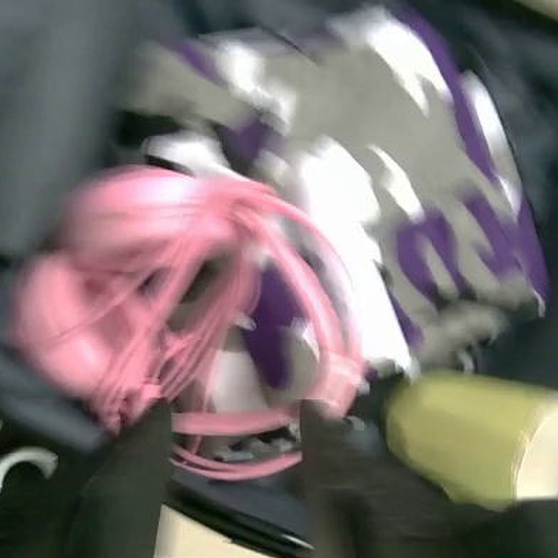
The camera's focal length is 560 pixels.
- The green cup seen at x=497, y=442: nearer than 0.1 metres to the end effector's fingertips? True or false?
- False
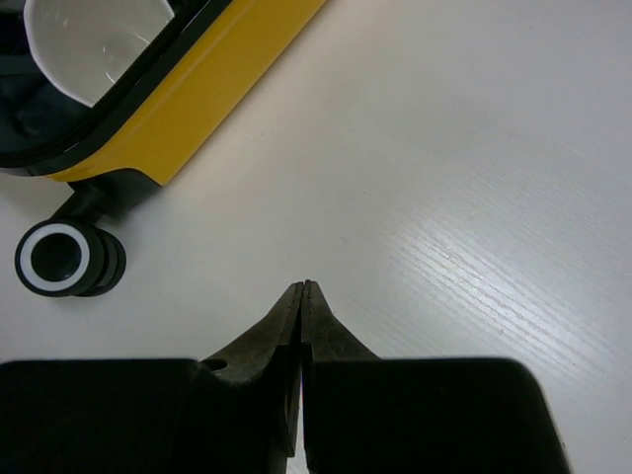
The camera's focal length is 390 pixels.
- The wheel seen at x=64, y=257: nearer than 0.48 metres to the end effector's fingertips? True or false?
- True
